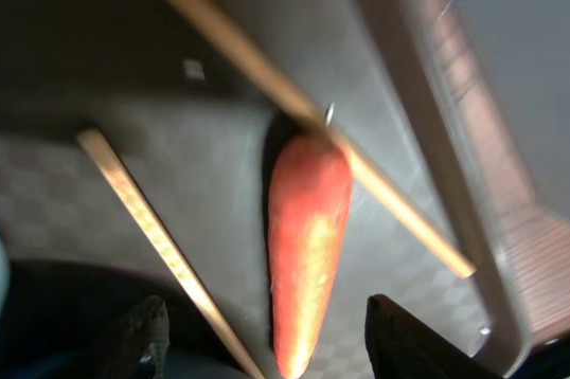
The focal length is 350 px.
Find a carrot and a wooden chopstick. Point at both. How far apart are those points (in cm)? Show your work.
Carrot: pixel (309, 196), depth ~ 12.3 cm
Wooden chopstick: pixel (211, 20), depth ~ 11.1 cm
Gap across the image ~ 6.6 cm
Depth gap = 12.3 - 11.1 = 1.2 cm
Total distance = sqrt(gap across the image**2 + depth gap**2) = sqrt(6.6**2 + 1.2**2) = 6.7 cm
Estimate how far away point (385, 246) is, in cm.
16.6
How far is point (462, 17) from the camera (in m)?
0.118
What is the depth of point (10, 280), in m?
0.152
